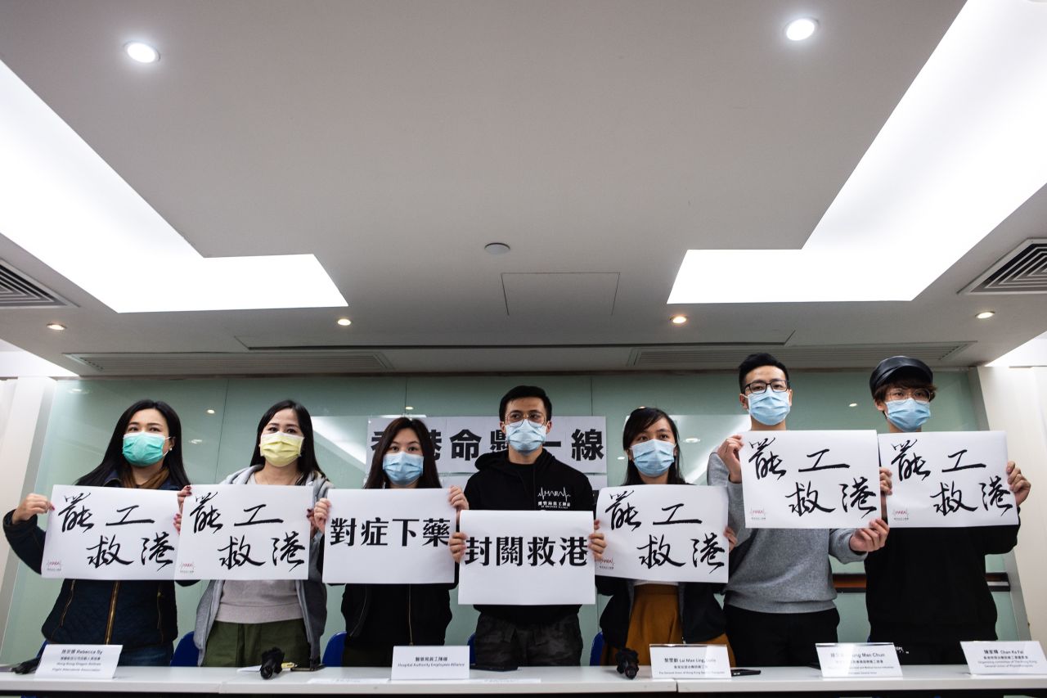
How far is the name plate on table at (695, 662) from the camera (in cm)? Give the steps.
Edges: (650, 661), (729, 661)
Real span ≈ 18.9 cm
Apparent span = 729 − 650 = 79 px
Focal length ≈ 650 px
Depth = focal length × real span / apparent span = 650 × 18.9 / 79 = 155.5 cm
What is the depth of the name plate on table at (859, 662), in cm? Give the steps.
Edges: (818, 660), (899, 660)
Real span ≈ 19.2 cm
Apparent span = 899 − 818 = 81 px
Depth = focal length × real span / apparent span = 650 × 19.2 / 81 = 154.1 cm
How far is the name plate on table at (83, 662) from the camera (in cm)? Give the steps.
Edges: (39, 661), (117, 663)
Real span ≈ 19.5 cm
Apparent span = √((117 − 39)² + (663 − 661)²) = 78 px
Depth = focal length × real span / apparent span = 650 × 19.5 / 78 = 162.5 cm
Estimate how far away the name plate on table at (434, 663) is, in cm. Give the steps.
Edges: (391, 664), (469, 663)
Real span ≈ 18.8 cm
Apparent span = √((469 − 391)² + (664 − 663)²) = 78 px
Depth = focal length × real span / apparent span = 650 × 18.8 / 78 = 156.7 cm
